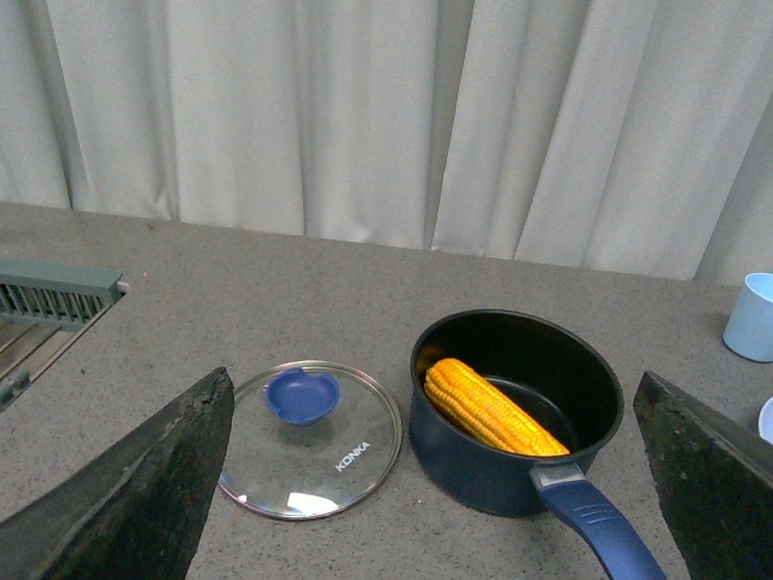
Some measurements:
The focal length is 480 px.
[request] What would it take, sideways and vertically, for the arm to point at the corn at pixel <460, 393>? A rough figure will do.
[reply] right: 5 centimeters and down: 21 centimeters
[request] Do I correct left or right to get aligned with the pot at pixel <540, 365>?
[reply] right
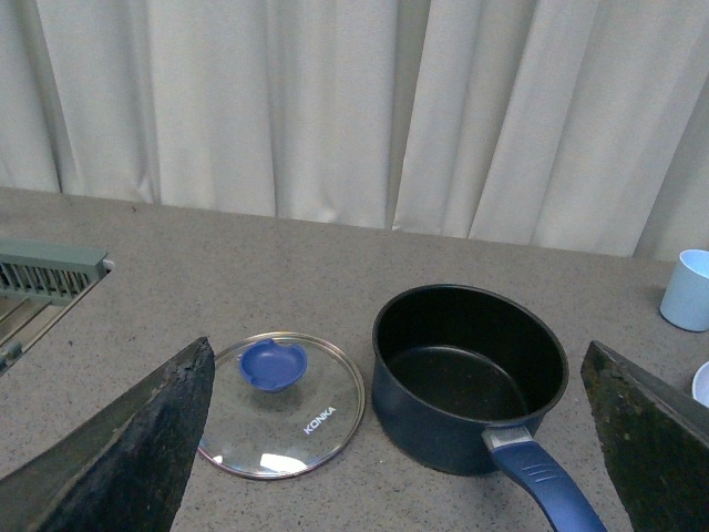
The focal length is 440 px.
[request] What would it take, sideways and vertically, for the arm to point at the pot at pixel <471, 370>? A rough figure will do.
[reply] right: 11 centimeters and down: 26 centimeters
